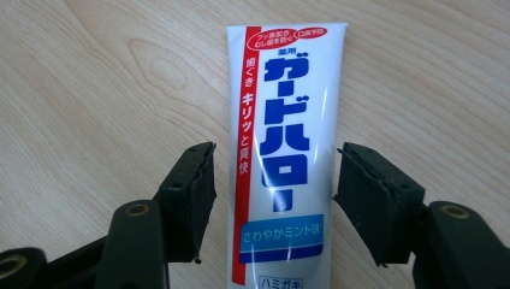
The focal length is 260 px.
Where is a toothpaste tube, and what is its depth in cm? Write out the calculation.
Location: (283, 149)
Edges: (231, 155), (333, 155)
Span in the image = 333 - 231 = 102 px
Real span ~ 3.9 cm
Depth = focal length * real span / span in the image = 260 * 3.9 / 102 = 9.9 cm
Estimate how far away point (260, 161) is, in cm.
10.7
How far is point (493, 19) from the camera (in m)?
0.135
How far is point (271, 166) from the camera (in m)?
0.106
